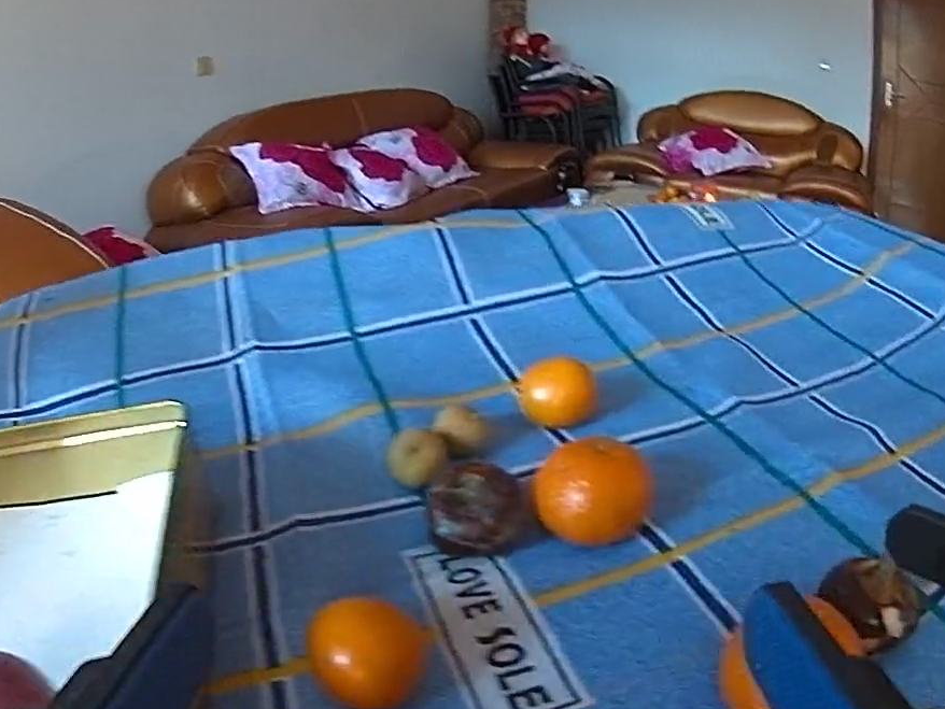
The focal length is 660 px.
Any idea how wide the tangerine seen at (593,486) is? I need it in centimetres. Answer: 4.7 centimetres
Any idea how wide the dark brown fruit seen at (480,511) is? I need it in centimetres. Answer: 3.9 centimetres
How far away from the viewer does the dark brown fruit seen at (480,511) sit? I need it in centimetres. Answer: 25.1 centimetres
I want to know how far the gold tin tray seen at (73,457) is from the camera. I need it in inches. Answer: 10.9 inches
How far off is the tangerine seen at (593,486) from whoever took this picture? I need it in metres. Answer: 0.247 metres
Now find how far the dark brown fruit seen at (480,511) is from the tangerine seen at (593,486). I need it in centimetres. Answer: 4.4 centimetres
